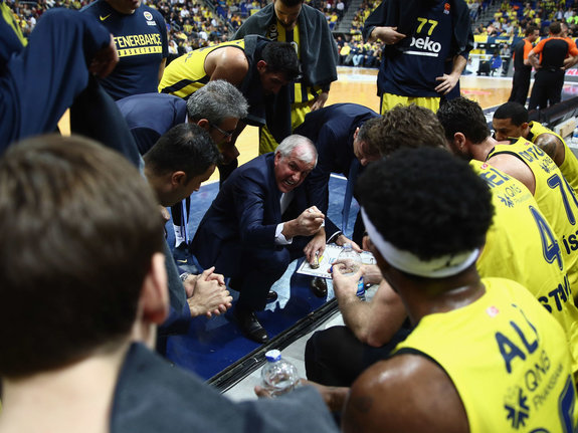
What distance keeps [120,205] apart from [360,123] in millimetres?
3064

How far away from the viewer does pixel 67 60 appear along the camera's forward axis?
3.59ft

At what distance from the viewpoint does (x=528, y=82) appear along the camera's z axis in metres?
9.53

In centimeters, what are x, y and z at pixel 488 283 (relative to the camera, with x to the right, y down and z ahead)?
(51, 17, 125)

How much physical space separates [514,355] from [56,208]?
3.18ft

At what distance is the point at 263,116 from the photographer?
374 cm

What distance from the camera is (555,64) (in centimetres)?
847

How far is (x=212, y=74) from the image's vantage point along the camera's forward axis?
3329 millimetres

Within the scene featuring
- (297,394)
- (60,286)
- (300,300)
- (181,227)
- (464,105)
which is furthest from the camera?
(181,227)

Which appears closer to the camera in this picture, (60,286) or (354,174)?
(60,286)

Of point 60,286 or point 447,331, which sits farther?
point 447,331

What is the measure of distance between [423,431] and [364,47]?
847 inches

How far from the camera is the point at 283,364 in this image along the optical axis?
2286 mm

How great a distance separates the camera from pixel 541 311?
1236mm

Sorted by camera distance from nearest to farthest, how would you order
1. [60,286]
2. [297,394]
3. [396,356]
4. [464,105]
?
[60,286]
[297,394]
[396,356]
[464,105]

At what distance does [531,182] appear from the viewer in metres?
2.42

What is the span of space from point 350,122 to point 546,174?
57.3 inches

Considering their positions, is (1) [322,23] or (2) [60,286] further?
(1) [322,23]

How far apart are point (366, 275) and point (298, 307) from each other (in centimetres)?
92

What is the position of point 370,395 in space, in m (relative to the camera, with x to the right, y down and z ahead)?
(0.17, 0.37, 1.01)

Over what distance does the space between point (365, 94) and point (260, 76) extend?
919 cm

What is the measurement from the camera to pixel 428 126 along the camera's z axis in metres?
2.29

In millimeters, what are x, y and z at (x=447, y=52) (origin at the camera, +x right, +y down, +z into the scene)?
(1342, -1386, 4135)
